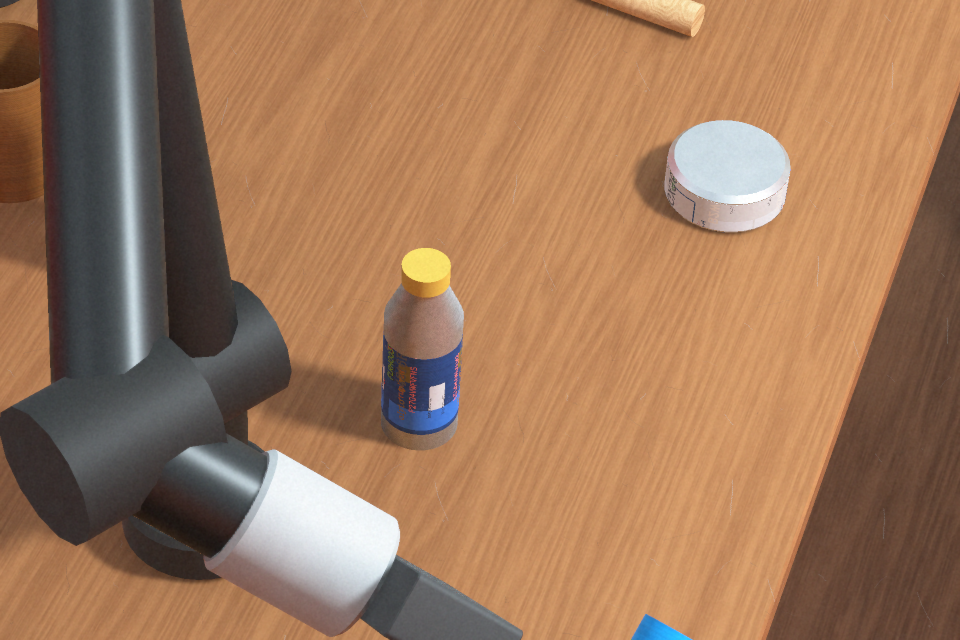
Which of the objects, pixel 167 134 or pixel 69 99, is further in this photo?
pixel 167 134

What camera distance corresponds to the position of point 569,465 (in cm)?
186.8

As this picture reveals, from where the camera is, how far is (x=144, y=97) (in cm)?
144.8

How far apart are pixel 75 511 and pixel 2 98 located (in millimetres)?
614

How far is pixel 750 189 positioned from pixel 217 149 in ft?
1.229

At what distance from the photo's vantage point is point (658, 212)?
203.5cm

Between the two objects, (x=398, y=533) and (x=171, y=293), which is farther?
(x=171, y=293)

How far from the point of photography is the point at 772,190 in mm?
2008

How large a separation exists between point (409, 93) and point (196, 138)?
0.513 m

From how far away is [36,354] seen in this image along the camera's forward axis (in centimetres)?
191.4

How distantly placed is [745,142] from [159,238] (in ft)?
2.282

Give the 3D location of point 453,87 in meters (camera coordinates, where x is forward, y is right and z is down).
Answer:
(2.117, -0.019, -0.168)

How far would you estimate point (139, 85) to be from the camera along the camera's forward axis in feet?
4.744

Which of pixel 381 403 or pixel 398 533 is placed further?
pixel 381 403

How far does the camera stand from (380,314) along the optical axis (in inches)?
76.94

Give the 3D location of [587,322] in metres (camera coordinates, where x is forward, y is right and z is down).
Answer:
(1.958, 0.072, 0.002)

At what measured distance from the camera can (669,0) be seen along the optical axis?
215.7cm
